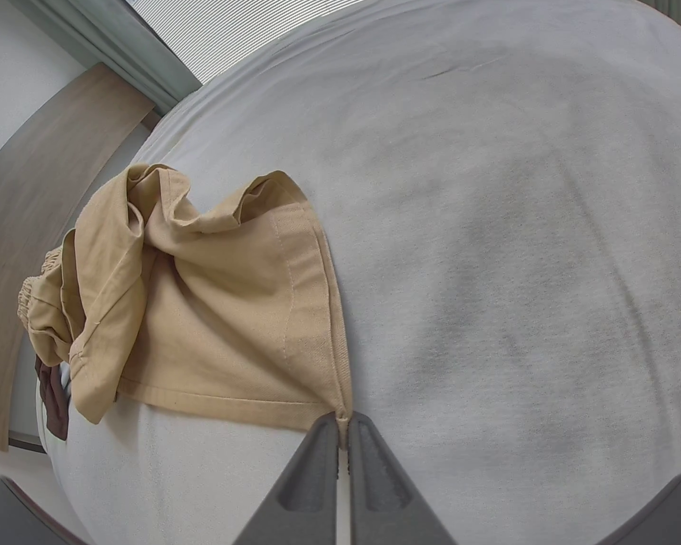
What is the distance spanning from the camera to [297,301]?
0.381 ft

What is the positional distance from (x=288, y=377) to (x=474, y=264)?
0.094 metres

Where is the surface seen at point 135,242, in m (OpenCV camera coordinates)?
(-0.141, -0.022, 0.140)

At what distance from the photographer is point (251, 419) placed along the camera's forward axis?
0.108 meters

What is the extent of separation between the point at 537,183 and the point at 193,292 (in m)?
0.200

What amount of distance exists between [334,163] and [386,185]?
48 millimetres

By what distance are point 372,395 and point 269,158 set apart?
0.203 meters

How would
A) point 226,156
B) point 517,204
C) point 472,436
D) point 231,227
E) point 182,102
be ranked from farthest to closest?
point 182,102
point 226,156
point 231,227
point 517,204
point 472,436

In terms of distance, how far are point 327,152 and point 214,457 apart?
20.9cm

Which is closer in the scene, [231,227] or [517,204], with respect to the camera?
[517,204]

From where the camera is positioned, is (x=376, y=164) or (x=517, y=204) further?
(x=376, y=164)

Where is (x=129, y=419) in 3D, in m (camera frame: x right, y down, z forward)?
(-0.179, 0.121, 0.147)

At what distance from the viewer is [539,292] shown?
7.6 centimetres

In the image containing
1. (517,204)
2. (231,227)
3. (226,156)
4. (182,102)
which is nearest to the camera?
(517,204)

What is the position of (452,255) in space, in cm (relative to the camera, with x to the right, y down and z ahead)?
(4.7, -0.7, 9.8)

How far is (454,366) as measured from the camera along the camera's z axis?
80 mm

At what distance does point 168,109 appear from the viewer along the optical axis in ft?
3.102

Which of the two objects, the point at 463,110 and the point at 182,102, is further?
the point at 182,102

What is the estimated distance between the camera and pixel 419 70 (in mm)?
174

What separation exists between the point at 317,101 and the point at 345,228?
17.3 cm

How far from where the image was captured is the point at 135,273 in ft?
0.466

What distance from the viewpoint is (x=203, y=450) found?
0.111 meters

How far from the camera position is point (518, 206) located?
93 mm
